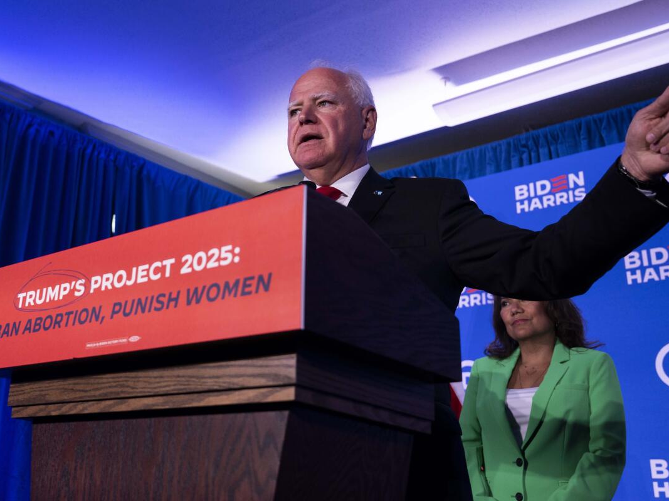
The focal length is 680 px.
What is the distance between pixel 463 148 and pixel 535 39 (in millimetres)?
1396

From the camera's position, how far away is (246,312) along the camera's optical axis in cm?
70

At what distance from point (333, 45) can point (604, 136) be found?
1.84 metres

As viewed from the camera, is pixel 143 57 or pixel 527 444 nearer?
pixel 527 444

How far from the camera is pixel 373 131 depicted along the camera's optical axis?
1.78 meters

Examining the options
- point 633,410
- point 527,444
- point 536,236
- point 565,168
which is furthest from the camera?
point 565,168

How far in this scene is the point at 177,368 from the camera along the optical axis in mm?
796

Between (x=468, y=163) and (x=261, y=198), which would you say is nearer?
(x=261, y=198)

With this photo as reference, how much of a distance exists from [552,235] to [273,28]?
3.14 metres

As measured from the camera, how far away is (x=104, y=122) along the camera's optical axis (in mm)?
4882

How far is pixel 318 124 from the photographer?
5.19ft

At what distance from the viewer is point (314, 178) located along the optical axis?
5.11 feet

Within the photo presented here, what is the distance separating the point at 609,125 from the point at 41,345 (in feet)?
13.8

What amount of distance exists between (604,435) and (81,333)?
2.48m

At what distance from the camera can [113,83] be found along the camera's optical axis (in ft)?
14.5

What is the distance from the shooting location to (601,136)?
14.5ft

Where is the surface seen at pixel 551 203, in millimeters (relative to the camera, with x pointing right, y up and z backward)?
(1239, 267, -3896)

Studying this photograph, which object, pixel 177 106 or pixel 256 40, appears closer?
pixel 256 40

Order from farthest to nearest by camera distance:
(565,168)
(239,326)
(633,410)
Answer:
1. (565,168)
2. (633,410)
3. (239,326)

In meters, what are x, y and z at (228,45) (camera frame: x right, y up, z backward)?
(-0.62, 1.20, -3.99)

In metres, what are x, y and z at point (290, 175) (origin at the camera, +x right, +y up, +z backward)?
(-0.36, 0.63, -5.70)

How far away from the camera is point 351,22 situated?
148 inches

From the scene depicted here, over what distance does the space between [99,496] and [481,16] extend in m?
3.43
